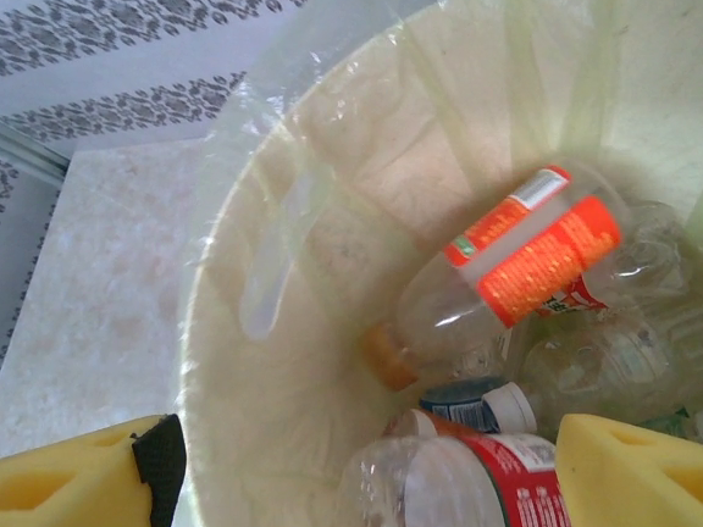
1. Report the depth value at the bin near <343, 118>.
Around 21 cm.
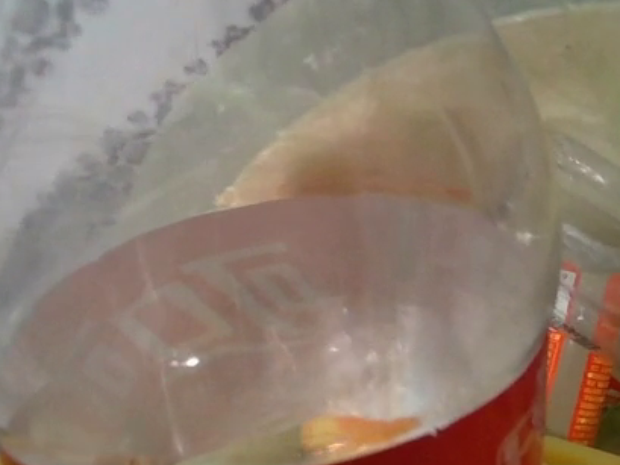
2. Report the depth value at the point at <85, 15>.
Around 32 cm.
